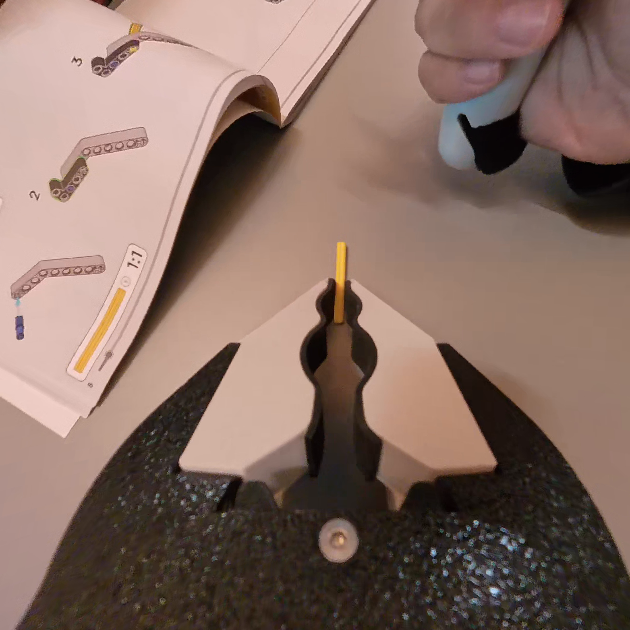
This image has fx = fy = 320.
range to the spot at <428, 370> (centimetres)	8
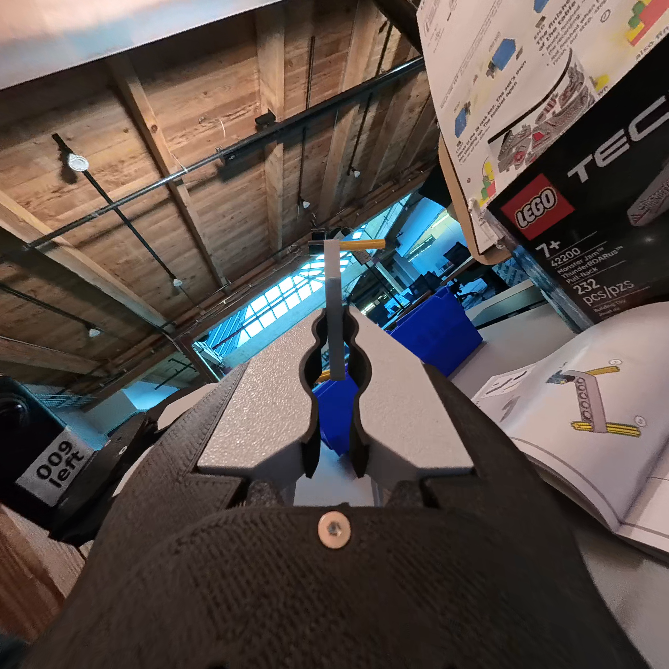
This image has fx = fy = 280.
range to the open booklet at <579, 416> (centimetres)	13
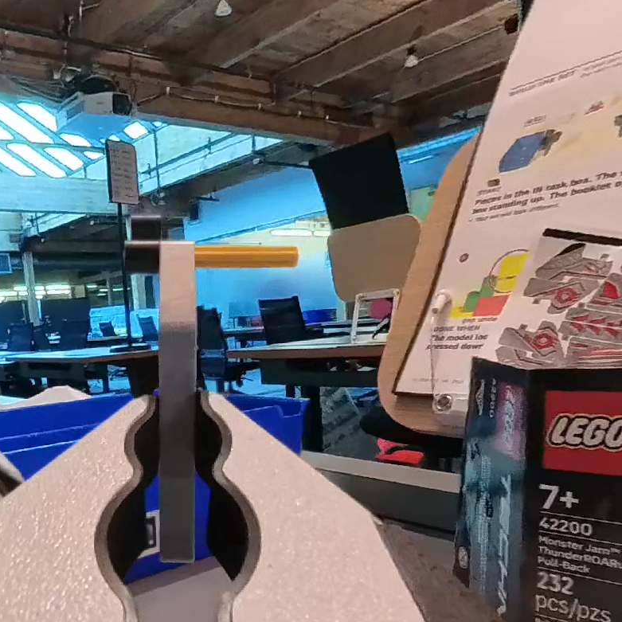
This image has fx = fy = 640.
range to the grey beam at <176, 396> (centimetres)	13
